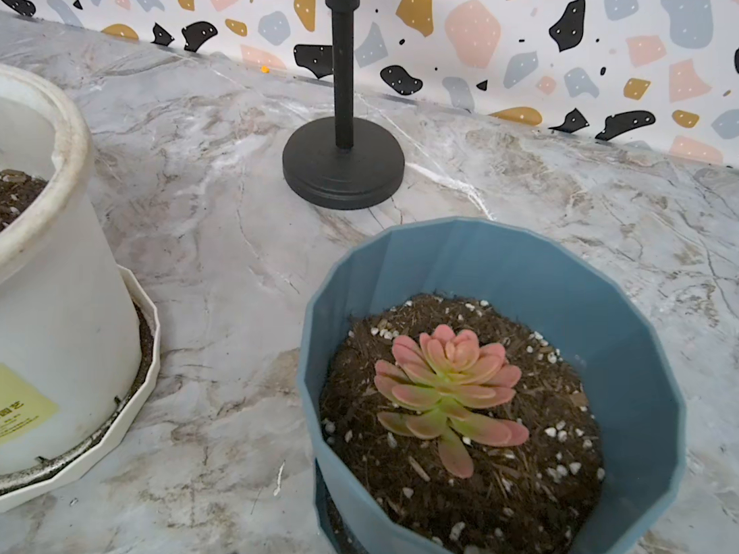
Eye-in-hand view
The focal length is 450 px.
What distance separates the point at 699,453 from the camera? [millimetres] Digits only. 281
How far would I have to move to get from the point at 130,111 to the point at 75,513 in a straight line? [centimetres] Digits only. 36.3
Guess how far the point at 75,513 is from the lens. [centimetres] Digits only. 23.1
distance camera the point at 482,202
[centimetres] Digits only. 41.5
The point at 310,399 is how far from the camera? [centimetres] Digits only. 15.0
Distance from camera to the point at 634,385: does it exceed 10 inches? no
